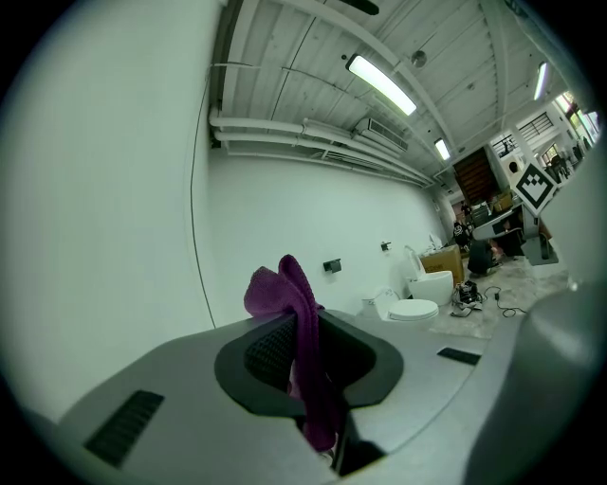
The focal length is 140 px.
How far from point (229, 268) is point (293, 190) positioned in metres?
1.147

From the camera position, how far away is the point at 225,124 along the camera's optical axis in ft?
3.337

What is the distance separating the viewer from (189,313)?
37.2cm

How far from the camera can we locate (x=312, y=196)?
71.18 inches

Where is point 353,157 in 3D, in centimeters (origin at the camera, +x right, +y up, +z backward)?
(87.1, 145.2, -222.5)

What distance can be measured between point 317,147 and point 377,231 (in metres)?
1.582

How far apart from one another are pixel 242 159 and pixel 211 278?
141.7cm

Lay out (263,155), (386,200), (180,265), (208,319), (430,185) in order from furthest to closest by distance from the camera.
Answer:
(430,185), (386,200), (263,155), (208,319), (180,265)

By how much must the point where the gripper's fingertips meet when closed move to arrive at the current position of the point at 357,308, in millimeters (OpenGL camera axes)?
(655, -783, -1505)

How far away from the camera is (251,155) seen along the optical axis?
1602mm

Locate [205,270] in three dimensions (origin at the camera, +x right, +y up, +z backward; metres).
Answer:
(-0.585, -0.178, -0.752)

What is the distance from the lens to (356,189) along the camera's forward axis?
2.262m

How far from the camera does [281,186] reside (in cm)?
165.6

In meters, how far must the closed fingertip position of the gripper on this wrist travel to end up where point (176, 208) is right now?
0.583

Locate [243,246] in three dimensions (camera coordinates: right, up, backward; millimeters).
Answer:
(-564, -57, -1290)

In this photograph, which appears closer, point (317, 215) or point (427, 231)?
point (317, 215)

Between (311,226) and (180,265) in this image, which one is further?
(311,226)

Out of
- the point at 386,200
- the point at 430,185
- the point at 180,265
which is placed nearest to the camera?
the point at 180,265

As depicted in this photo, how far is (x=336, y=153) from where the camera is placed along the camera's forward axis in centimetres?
205.3

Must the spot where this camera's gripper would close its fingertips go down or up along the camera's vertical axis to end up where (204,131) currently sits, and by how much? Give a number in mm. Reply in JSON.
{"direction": "up", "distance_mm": 998}

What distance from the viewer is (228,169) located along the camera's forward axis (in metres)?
1.427

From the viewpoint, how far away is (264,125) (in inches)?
46.94

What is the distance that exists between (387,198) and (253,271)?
285.5cm

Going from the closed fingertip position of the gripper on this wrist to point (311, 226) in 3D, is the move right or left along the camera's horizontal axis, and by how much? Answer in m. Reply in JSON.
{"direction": "right", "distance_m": 0.089}

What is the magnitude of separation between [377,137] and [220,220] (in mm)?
2523

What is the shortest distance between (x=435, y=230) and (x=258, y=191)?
5.291m

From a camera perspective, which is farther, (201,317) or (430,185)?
(430,185)
